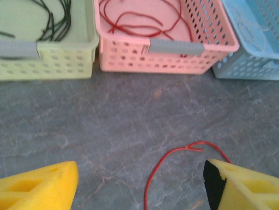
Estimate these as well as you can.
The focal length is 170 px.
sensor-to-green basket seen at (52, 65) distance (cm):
21.9
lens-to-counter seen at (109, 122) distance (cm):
24.7
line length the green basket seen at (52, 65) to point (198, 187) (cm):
25.6
